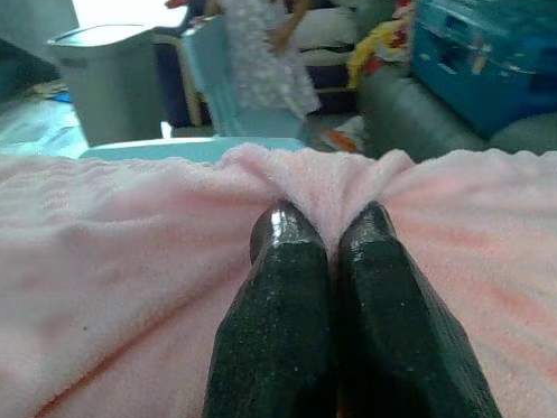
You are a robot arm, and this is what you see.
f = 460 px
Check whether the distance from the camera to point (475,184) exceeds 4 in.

Yes

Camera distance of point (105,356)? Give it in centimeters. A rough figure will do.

~9 cm

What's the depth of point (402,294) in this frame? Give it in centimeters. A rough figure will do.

~7 cm

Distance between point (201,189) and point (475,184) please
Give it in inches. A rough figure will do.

~3 in

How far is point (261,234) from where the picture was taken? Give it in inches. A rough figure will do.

~3 in

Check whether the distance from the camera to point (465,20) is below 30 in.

No

